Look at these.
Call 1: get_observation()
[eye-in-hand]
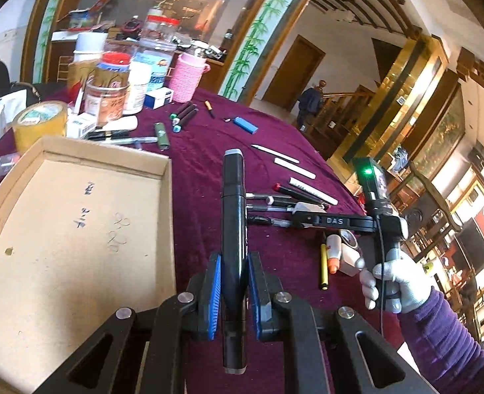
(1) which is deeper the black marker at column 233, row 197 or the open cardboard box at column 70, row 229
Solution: The open cardboard box, I'd say.
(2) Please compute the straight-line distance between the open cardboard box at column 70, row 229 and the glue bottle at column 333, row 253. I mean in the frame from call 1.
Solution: My estimate is 36.4 centimetres.
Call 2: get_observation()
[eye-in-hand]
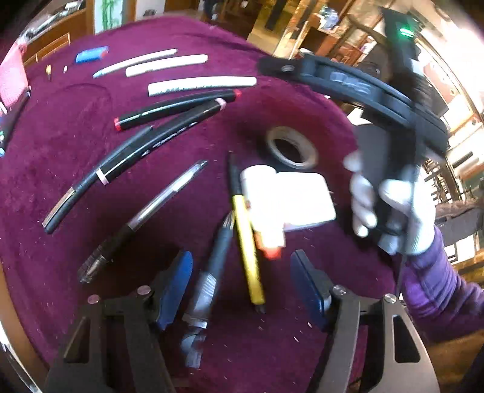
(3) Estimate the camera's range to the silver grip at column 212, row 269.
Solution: Its depth is about 12.7 centimetres.
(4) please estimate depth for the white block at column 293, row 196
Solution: The depth is 14.6 centimetres.
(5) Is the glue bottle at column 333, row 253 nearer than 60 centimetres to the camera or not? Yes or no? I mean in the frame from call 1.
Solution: yes
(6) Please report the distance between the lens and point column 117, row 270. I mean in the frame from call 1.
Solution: Estimated at 15.7 centimetres.
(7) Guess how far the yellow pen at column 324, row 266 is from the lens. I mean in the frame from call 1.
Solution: It's roughly 28.2 centimetres from the lens.
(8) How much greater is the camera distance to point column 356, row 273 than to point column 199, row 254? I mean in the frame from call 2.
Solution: 3.0 centimetres behind.
